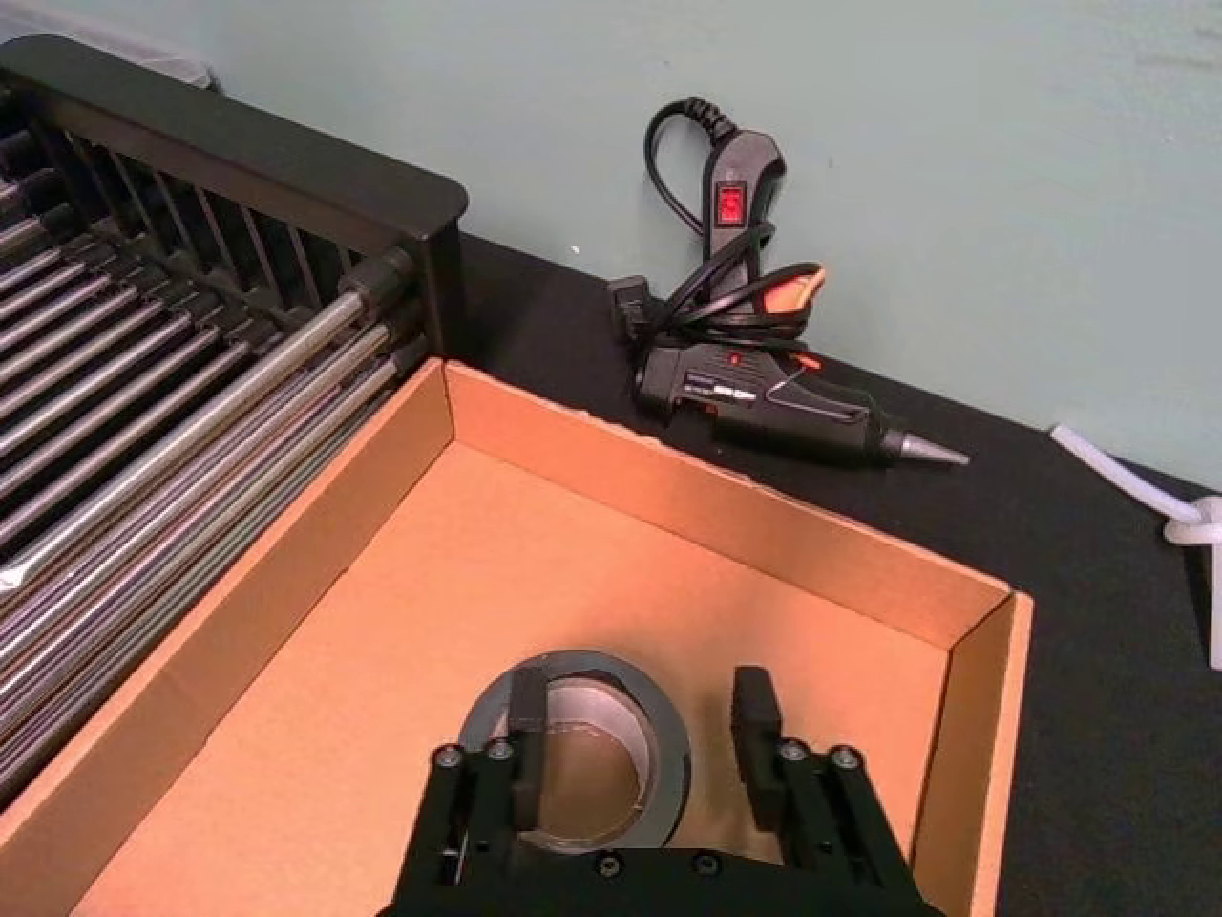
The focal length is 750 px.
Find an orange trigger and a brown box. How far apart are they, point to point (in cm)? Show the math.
Orange trigger: pixel (791, 293), depth ≈ 26.8 cm
Brown box: pixel (688, 501), depth ≈ 24.9 cm
Offset across the image ≈ 8.3 cm
Depth offset = 26.8 − 24.9 = 1.9 cm
Distance = √(offset across the image² + depth offset²) = √(8.3² + 1.9²) = 8.5 cm
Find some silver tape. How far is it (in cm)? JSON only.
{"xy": [575, 763], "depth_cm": 21.3}
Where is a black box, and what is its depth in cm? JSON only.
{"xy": [270, 151], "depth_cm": 24.8}
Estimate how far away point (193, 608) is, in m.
0.207
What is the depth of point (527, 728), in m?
0.163
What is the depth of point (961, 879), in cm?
16.9
